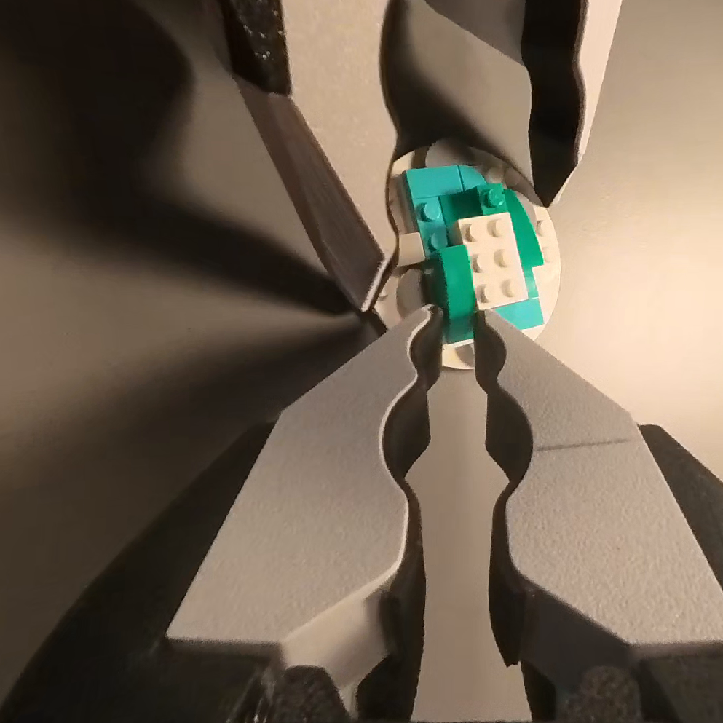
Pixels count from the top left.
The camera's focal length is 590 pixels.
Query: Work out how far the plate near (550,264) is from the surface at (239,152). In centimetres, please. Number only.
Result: 9.1
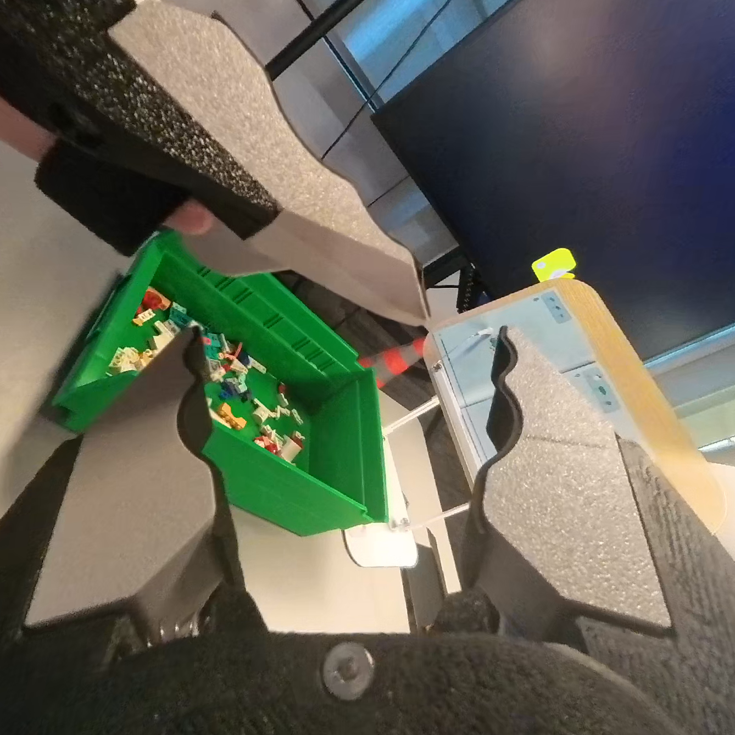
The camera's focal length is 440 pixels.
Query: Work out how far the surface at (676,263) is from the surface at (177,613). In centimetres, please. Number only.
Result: 208.4
